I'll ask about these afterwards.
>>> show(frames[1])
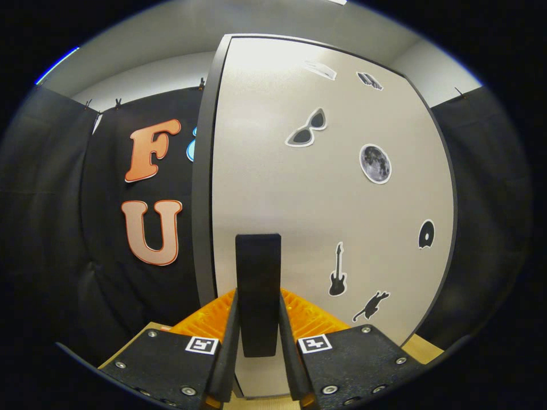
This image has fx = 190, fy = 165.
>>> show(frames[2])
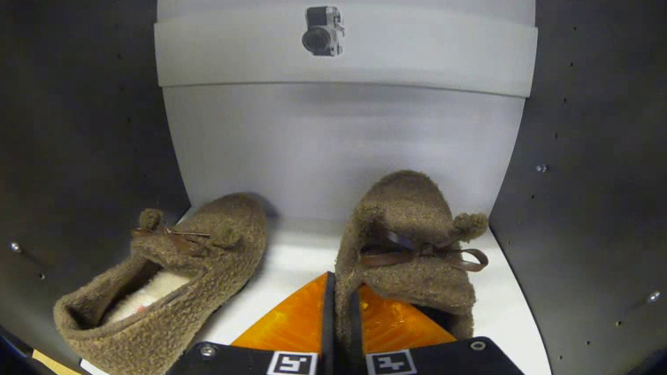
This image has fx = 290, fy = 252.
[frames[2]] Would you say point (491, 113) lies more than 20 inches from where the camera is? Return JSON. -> {"result": false}
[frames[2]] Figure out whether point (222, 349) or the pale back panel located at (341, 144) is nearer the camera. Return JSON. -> {"result": "point (222, 349)"}
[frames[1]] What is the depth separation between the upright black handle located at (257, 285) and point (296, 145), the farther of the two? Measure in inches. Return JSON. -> {"result_in": 1.7}
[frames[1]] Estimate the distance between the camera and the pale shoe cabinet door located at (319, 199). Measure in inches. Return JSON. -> {"result_in": 6.6}
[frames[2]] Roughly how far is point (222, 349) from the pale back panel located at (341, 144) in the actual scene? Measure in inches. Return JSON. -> {"result_in": 8.8}
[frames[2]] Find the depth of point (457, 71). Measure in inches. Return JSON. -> {"result_in": 8.3}
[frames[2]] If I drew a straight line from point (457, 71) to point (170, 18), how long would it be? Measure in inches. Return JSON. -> {"result_in": 10.9}
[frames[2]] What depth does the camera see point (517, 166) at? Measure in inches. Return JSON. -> {"result_in": 9.4}
